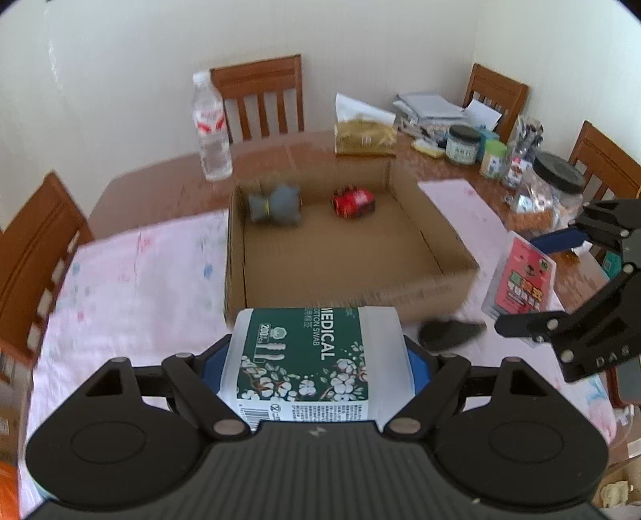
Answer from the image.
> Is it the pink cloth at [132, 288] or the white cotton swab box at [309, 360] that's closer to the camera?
The white cotton swab box is closer to the camera.
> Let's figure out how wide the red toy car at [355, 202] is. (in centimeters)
Around 6.0 centimeters across.
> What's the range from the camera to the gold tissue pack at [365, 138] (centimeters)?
Around 56.4 centimeters.
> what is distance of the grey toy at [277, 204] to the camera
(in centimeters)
Roughly 39.6 centimeters from the viewpoint.
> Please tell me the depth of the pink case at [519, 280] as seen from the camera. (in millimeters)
The pink case at [519, 280] sits about 181 millimeters away.
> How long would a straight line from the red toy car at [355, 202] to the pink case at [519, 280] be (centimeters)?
They're about 26.8 centimeters apart.
